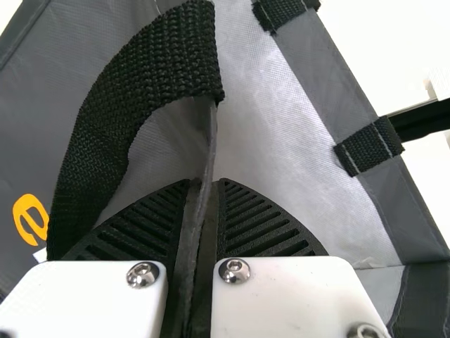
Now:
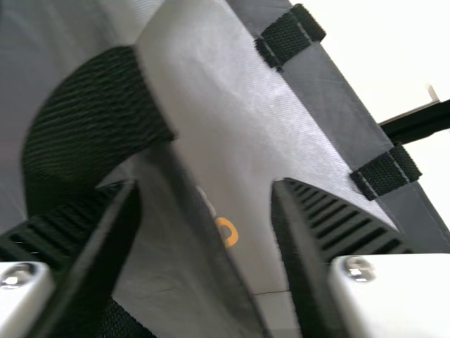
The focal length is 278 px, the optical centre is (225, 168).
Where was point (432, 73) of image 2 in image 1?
[432, 69]
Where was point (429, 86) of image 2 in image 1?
[428, 82]
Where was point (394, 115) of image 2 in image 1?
[388, 112]
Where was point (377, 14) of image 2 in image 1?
out of view
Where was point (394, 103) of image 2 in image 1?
[389, 100]
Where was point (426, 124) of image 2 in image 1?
[421, 124]
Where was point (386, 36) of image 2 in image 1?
[386, 25]
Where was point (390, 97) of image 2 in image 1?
[385, 93]
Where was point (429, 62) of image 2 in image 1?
[430, 56]
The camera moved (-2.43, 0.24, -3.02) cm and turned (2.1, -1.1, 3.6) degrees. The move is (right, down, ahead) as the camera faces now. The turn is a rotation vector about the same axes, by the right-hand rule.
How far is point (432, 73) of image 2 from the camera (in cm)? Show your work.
Match in image 1: (432, 69)
Lens distortion: small
Corrected for the turn = (432, 69) rotated by (-2.1, 1.1, -3.6) degrees = (431, 66)
Shift in y = 66 − 73 = -7 px, too small to triangulate
Estimated depth ≈ 35.2 cm
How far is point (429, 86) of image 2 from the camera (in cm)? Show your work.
Match in image 1: (428, 82)
Lens distortion: small
Corrected for the turn = (428, 82) rotated by (-2.1, 1.1, -3.6) degrees = (428, 79)
Shift in y = 79 − 86 = -7 px, too small to triangulate
Estimated depth ≈ 35.8 cm
